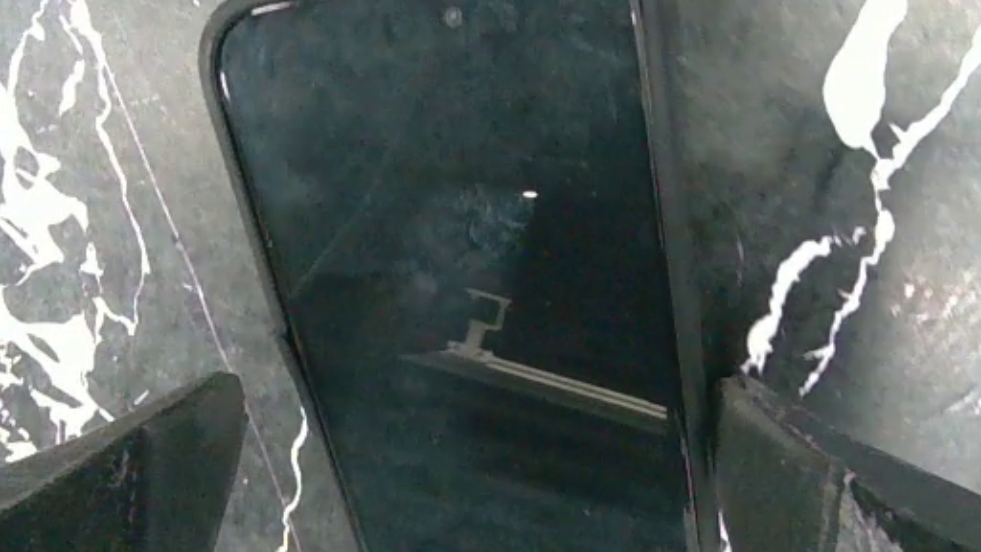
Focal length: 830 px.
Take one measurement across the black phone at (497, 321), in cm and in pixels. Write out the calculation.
Physical size ~ 7.9 cm
Edge pixels: (284, 344), (696, 301)
Apparent size = sqrt((696 - 284)**2 + (344 - 301)**2) = 414 px
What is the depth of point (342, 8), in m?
0.130
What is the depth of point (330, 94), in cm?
13.6
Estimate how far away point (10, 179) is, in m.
0.170
